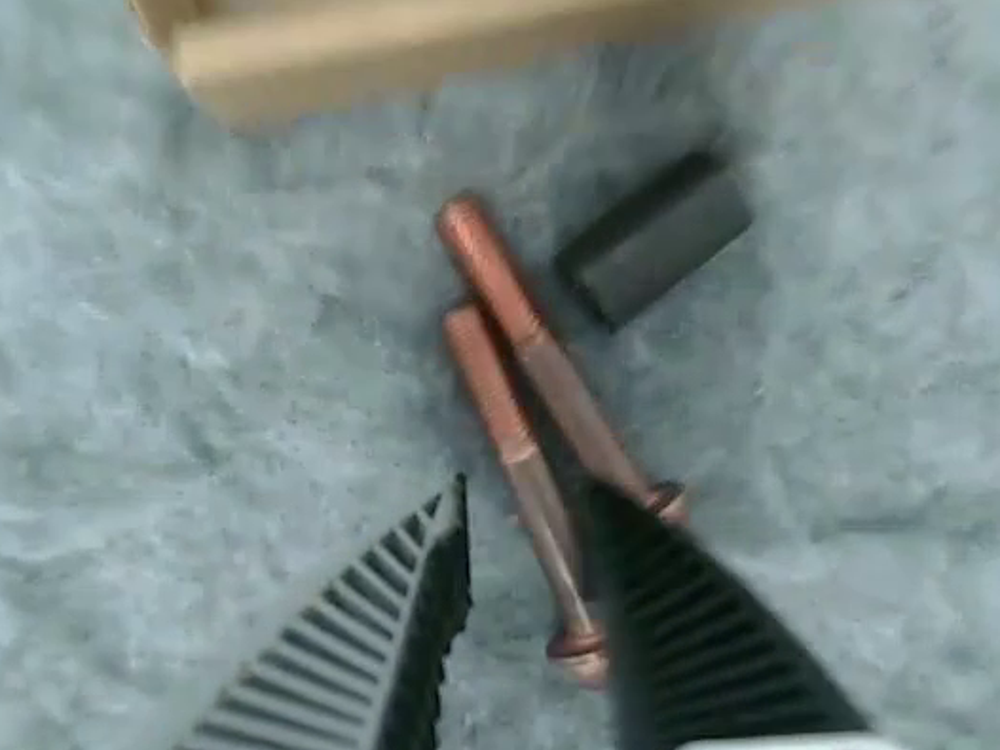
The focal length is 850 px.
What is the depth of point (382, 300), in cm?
14.3
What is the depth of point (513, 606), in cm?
15.5
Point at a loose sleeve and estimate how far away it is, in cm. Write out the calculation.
Location: (655, 240)
Edge pixels: (576, 299), (733, 173)
Size in pixels = √((733 - 576)² + (299 - 173)²) = 201 px
True size ≈ 3.3 cm
Depth = focal length × true size / size in pixels = 850 × 3.3 / 201 = 14.0 cm
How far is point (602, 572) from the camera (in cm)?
11.0
